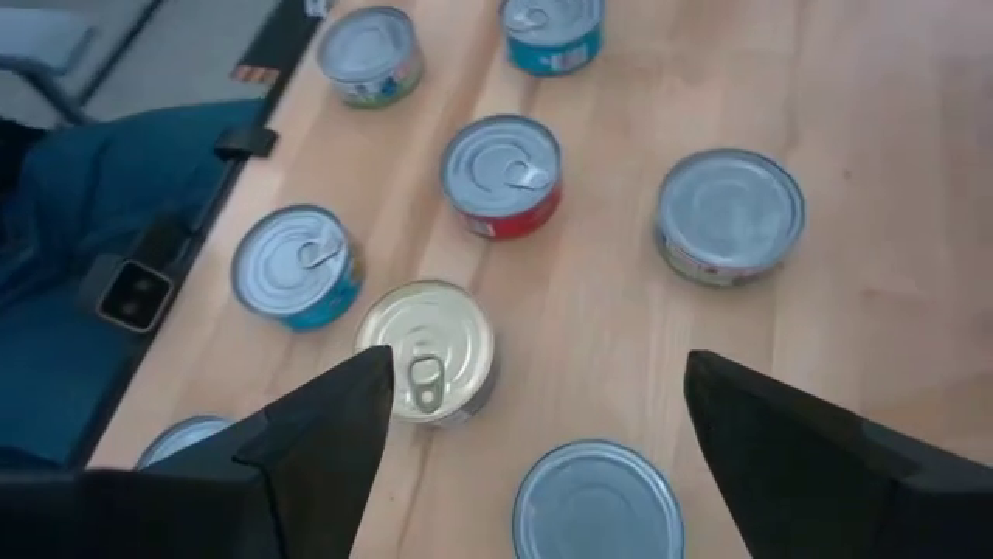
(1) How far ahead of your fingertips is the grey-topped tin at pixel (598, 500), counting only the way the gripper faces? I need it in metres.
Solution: About 0.102 metres
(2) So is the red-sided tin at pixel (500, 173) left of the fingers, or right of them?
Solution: Left
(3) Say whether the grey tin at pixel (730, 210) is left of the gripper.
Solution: No
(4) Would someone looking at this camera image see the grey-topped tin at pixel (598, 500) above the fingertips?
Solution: No
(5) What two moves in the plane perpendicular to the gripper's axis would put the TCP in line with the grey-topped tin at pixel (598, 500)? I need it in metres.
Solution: 0.038 metres to the right; 0.136 metres down
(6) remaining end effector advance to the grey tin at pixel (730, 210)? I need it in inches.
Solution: About 8.1 inches
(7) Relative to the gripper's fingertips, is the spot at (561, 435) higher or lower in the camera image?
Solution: Lower
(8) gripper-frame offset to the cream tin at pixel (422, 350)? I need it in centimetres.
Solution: 5.6 centimetres to the left; 8.3 centimetres down; 16.2 centimetres forward
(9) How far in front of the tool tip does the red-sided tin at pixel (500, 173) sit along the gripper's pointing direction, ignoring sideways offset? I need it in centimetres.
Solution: About 25.0 centimetres
